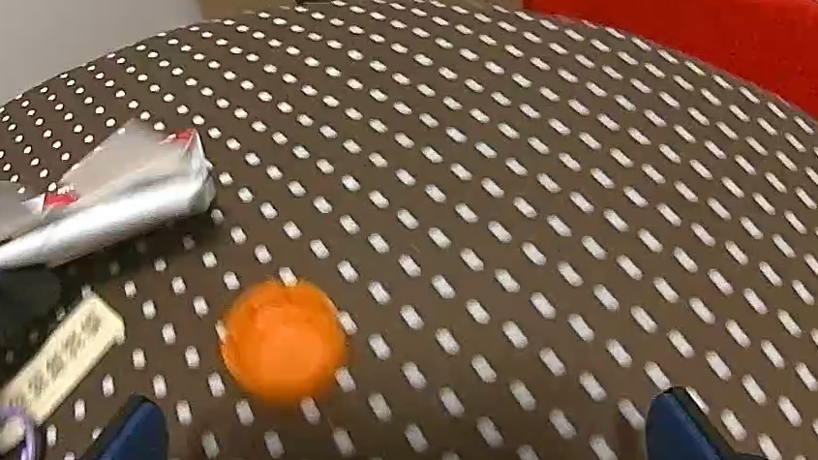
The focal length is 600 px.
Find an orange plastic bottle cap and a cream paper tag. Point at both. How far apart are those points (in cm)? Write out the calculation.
Orange plastic bottle cap: pixel (284, 345), depth ~ 13.6 cm
Cream paper tag: pixel (61, 359), depth ~ 15.2 cm
Offset across the image ~ 7.4 cm
Depth offset = 15.2 - 13.6 = 1.6 cm
Straight-line distance = sqrt(offset across the image**2 + depth offset**2) = sqrt(7.4**2 + 1.6**2) = 7.6 cm
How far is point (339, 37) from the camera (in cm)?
23.1
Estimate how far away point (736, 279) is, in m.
0.146
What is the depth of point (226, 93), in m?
0.217
